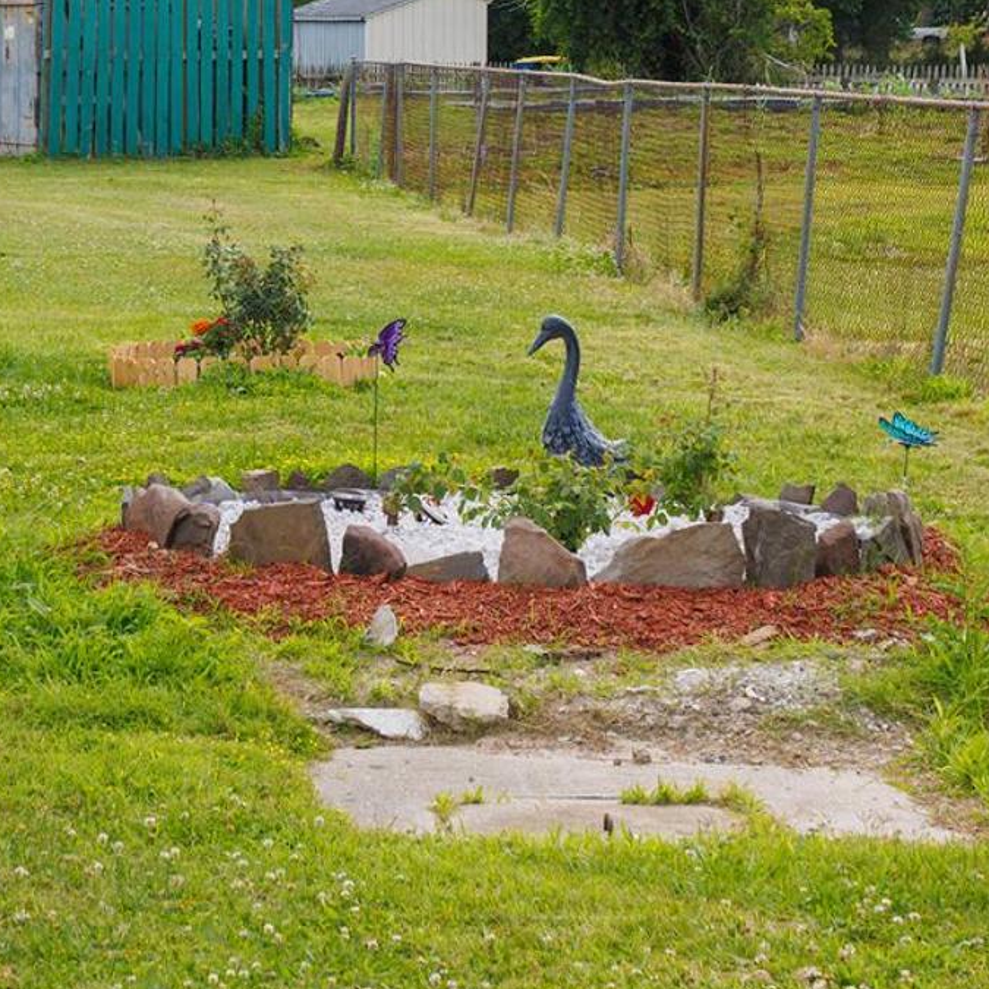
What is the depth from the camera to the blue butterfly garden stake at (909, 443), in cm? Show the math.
Opposite edges: (880, 417), (907, 486)
Real size across the line of sight ≈ 26.9 cm
Size in pixels = √((907 − 880)² + (486 − 417)²) = 74 px
Focal length ≈ 2590 px
Distance = focal length × real size / size in pixels = 2590 × 26.9 / 74 = 941.5 cm
